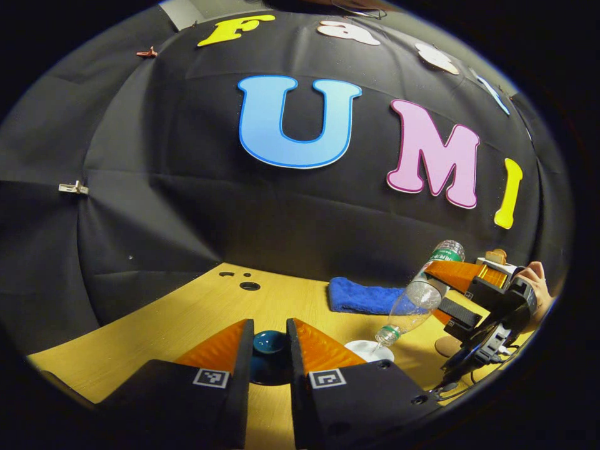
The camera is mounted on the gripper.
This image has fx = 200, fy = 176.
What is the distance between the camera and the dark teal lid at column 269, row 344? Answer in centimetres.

Approximately 11.2 cm.

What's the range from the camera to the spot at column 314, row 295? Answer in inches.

20.1 in.

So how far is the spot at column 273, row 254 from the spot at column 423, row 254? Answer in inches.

Approximately 18.7 in.

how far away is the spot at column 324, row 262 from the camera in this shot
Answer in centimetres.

About 57.8 cm.

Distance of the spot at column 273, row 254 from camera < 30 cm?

no

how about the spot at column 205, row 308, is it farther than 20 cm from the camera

yes

